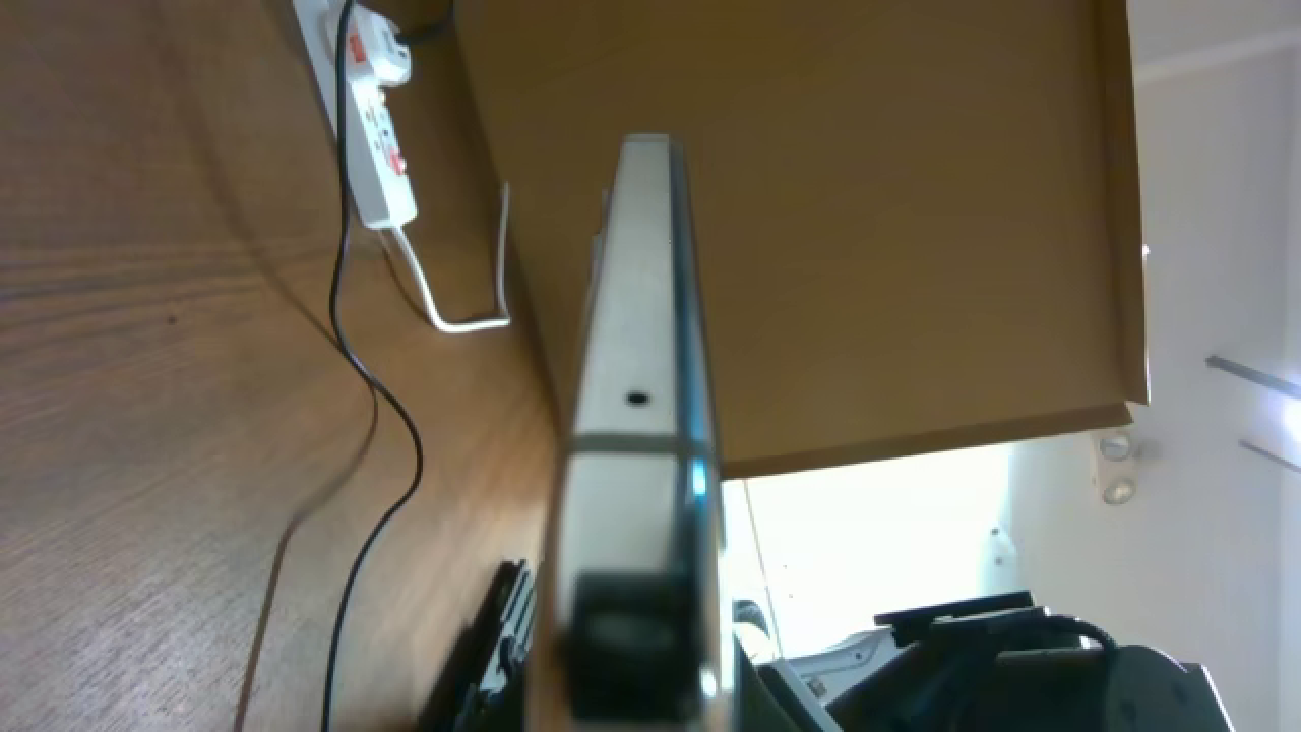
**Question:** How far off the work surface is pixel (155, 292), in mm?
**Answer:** 0

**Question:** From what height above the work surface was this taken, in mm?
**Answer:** 256

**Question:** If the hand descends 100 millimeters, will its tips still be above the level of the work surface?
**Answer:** yes

